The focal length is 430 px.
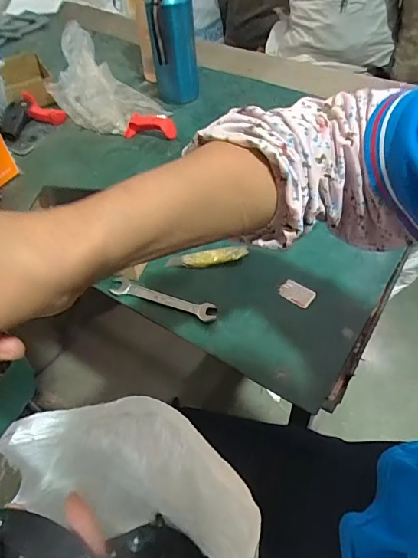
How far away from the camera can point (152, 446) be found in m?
0.48

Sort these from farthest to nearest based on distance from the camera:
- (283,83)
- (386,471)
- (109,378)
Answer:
(109,378) > (283,83) > (386,471)

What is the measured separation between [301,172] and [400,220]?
0.255 feet

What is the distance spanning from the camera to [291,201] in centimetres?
26.0

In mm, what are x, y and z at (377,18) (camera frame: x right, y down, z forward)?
(563, -873, 1455)

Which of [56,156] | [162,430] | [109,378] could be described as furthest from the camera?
[109,378]

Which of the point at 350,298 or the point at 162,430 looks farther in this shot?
the point at 350,298

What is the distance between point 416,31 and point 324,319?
1441 mm

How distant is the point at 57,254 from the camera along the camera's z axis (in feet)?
0.63

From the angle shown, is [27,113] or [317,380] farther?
[27,113]

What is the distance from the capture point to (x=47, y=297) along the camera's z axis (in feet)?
0.62

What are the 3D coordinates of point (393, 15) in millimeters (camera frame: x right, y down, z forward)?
(617, -877, 1449)

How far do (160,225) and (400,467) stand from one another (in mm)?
333

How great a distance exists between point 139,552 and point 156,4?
2.780ft

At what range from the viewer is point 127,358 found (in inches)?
51.12

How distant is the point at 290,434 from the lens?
57.9 centimetres

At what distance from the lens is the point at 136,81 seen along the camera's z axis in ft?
2.75

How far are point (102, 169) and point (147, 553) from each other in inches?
25.06

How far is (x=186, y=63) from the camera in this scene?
0.74 meters

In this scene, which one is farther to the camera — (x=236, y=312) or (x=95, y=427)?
(x=236, y=312)

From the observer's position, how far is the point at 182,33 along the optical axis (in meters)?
0.69

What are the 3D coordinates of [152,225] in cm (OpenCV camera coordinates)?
(-2.9, -2.7, 22.2)

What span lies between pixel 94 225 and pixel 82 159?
54.8cm
